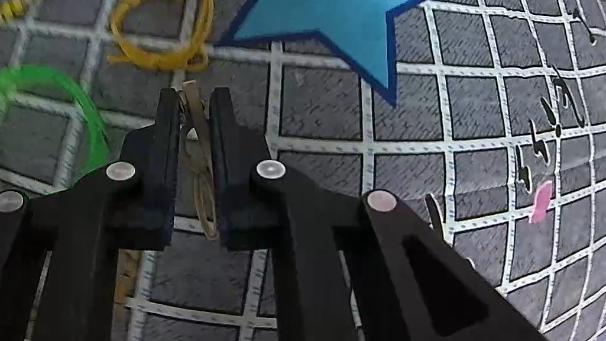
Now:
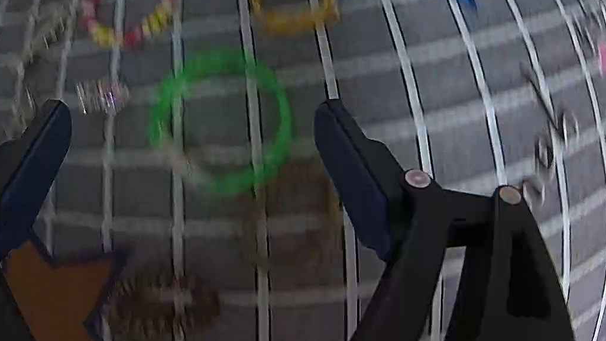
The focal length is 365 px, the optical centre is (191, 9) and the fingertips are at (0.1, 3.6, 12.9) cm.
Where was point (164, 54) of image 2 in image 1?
[1, 52]
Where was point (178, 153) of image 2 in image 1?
out of view
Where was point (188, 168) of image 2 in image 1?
out of view
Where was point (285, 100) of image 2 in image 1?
[97, 150]
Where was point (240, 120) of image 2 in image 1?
[52, 151]
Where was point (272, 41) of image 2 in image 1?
[117, 71]
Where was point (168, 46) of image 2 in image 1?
[12, 41]
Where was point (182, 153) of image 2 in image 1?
out of view
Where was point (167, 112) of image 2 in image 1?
out of view
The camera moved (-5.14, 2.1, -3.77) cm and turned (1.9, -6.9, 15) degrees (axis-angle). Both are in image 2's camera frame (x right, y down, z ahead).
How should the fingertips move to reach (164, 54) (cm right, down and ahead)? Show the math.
Match in image 1: (1, 52)
Lens distortion: too large to triangulate
Estimated depth ≈ 22.3 cm
Right of the camera = (x - centre x) · depth / focal length = (164 - 191) · 22.3 / 365 = -1.6 cm
Down from the camera = (y - centre y) · depth / focal length = (54 - 9) · 22.3 / 365 = 2.7 cm
Offset = (right, down, depth) - fingertips = (-1.6, 2.7, 22.3) - (0.1, 3.6, 12.9) = (-1.7, -0.9, 9.4) cm
Would closing now pinch that exact spot? no
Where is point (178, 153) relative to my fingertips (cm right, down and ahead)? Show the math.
Match in image 1: out of view, so can't triangulate
Estimated depth ≈ 17.3 cm
Right of the camera ≈ -0.6 cm
Down from the camera ≈ 7.3 cm
Offset = (right, down, depth) - fingertips = (-0.6, 7.3, 17.3) - (0.1, 3.6, 12.9) = (-0.7, 3.7, 4.4) cm
Would closing now pinch that exact spot? no
